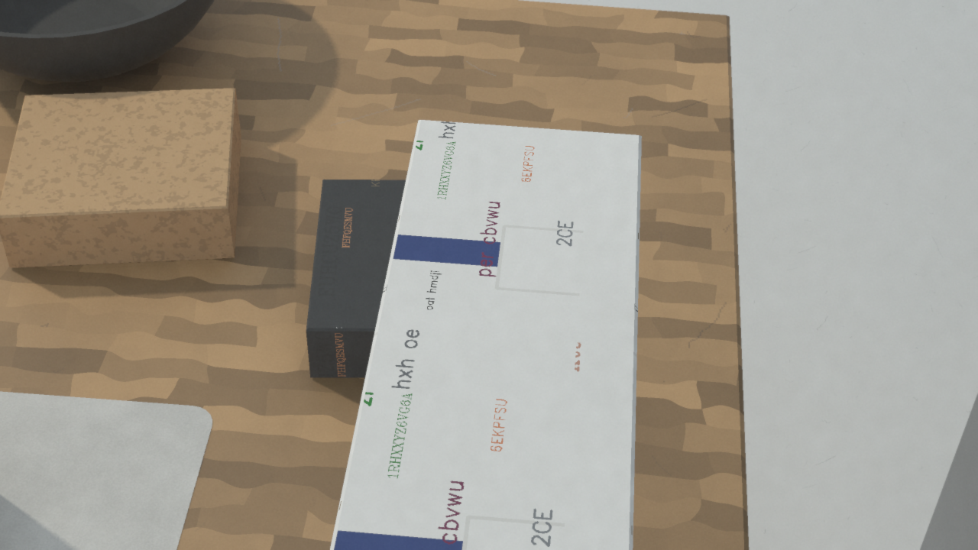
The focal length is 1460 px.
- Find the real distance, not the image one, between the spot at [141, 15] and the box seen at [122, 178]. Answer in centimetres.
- approximately 16.3 centimeters
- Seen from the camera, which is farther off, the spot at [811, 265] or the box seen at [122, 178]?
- the spot at [811, 265]
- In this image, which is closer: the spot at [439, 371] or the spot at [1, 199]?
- the spot at [439, 371]
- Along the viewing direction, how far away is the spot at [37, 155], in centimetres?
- approximately 61.9 centimeters
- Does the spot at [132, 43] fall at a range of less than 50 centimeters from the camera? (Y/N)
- N
